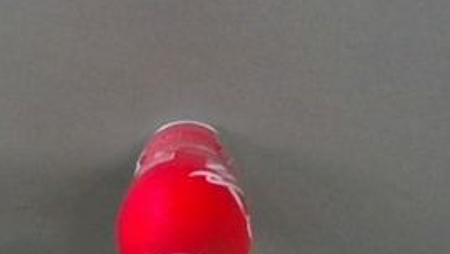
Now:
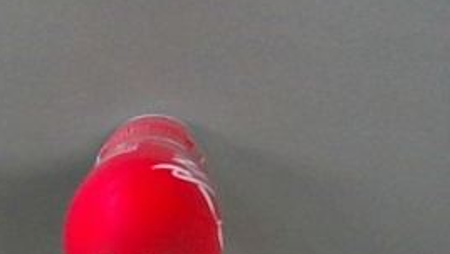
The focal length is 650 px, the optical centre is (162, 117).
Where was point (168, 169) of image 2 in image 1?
[203, 175]
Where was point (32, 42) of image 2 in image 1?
[73, 63]
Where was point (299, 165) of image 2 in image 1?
[316, 159]
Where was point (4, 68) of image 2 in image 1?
[49, 86]
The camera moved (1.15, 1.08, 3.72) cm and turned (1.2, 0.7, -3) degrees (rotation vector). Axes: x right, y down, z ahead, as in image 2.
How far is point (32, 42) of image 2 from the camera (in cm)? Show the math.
Same point in image 1: (73, 63)
Lens distortion: small
With the camera's turn undone = (73, 63) rotated by (-1.2, -0.7, 3) degrees = (68, 72)
Disparity in x = 68 - 32 = 36 px
Pixels from centre = 68 - 162 = -94 px
Depth = (focal length * move right - pixels from centre * move ahead) / disparity = (650 * 1.15 - (-94) * 3.72) / 36 = (747.5 - (-349.68)) / 36 = 1097.18 / 36 = 30.5 cm
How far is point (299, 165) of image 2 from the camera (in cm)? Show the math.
Same point in image 1: (316, 159)
Lens distortion: small
With the camera's turn undone = (316, 159) rotated by (-1.2, -0.7, 3) degrees = (305, 180)
Disparity in y = 180 - 165 = 15 px
Pixels from centre = 180 - 117 = 63 px
Depth = (focal length * move down - pixels from centre * move ahead) / disparity = (650 * 1.08 - 63 * 3.72) / 15 = (702 - 234.36) / 15 = 467.64 / 15 = 31.2 cm
